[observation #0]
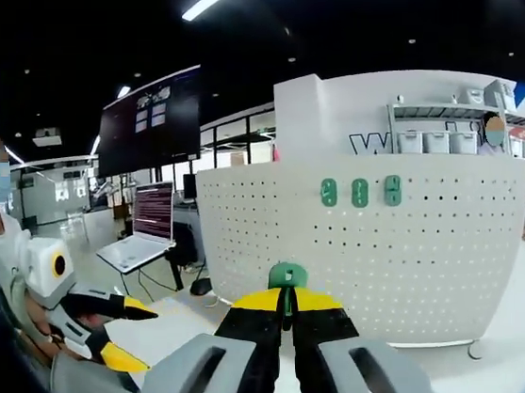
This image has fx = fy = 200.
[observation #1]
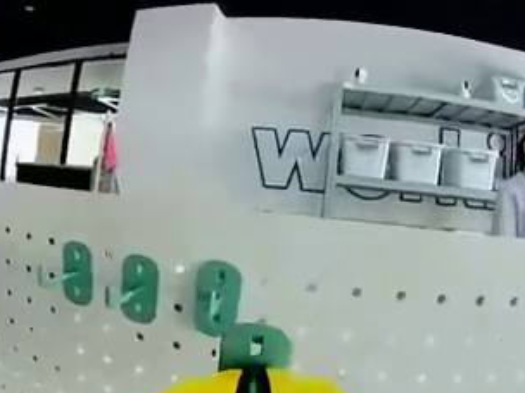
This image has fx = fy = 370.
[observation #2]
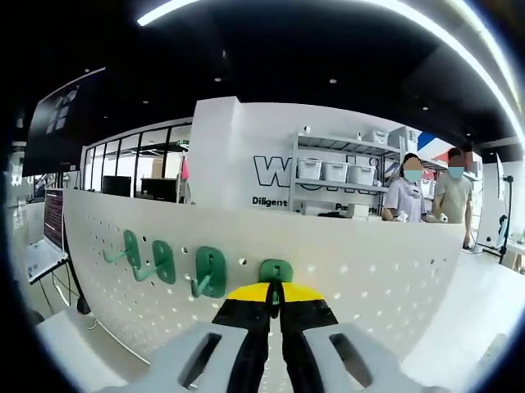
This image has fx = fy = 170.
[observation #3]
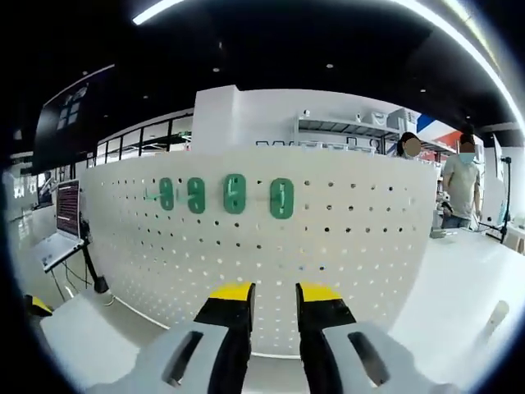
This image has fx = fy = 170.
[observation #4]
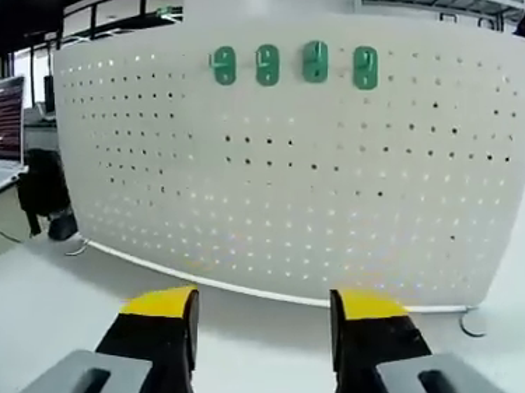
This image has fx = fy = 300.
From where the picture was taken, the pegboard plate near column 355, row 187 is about 32.1 cm away.
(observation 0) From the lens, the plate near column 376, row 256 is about 27.0 cm away.
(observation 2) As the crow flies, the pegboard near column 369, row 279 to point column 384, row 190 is 232.3 cm.
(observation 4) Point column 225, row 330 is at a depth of 35.8 cm.
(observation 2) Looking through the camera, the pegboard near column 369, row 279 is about 11.7 cm away.
